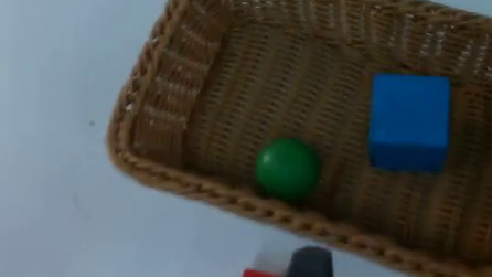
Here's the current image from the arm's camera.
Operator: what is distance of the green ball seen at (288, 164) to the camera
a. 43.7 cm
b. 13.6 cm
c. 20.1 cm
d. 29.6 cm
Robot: a.
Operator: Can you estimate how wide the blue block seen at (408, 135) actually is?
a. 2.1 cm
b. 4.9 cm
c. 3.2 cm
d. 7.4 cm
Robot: b.
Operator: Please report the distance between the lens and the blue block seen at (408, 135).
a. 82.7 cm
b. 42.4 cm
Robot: b.
